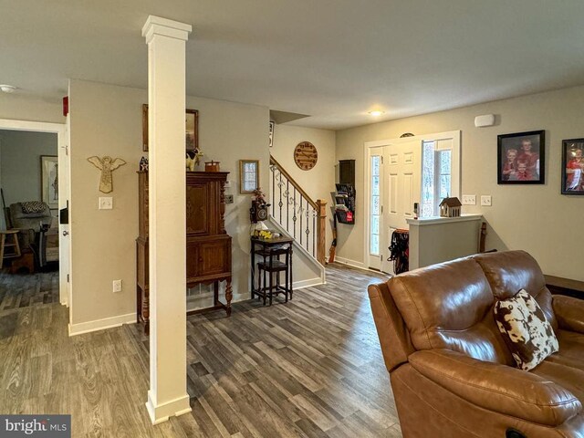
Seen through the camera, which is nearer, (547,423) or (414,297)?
(547,423)

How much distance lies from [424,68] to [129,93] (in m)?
2.88

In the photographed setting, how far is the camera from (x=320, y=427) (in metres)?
2.13

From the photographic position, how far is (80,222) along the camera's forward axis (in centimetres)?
355

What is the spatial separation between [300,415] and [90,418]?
1.28 m

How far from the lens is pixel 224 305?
14.1ft

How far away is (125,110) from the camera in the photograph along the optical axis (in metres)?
3.72

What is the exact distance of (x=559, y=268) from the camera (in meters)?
3.95

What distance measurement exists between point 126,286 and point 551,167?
186 inches

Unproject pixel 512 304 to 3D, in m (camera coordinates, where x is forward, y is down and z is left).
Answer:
(2.05, 0.48, -1.24)

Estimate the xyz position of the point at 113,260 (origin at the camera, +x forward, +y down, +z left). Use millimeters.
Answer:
(3736, 426, 1828)

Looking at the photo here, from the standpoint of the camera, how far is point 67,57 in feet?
9.56

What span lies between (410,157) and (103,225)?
415 centimetres

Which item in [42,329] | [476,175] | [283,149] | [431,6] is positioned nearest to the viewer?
[431,6]

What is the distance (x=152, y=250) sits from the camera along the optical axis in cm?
222

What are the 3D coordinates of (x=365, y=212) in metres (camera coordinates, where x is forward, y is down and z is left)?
(6.22, -0.12, -1.25)

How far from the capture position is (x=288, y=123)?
6.05m

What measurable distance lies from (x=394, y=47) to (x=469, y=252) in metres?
2.88

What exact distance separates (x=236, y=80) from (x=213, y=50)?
2.46ft

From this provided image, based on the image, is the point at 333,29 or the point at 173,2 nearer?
the point at 173,2

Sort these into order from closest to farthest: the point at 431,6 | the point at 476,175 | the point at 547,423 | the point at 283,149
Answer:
the point at 547,423 < the point at 431,6 < the point at 476,175 < the point at 283,149

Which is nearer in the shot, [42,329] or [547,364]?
[547,364]

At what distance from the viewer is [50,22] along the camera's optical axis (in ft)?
7.54
